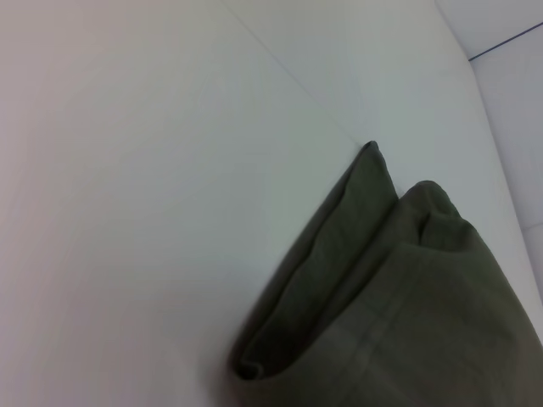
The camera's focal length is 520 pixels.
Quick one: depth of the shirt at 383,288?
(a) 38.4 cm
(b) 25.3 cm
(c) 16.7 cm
b
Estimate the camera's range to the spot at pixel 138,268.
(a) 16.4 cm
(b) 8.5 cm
a
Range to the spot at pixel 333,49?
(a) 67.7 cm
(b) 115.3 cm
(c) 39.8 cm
c
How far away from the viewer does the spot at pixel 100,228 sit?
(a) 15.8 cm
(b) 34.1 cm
a
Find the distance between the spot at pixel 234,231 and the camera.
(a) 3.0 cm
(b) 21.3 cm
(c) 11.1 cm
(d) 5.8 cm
b
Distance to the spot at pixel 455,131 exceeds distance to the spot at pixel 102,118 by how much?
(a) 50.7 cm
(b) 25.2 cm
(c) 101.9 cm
a
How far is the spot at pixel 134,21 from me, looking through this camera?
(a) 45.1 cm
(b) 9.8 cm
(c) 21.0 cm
c
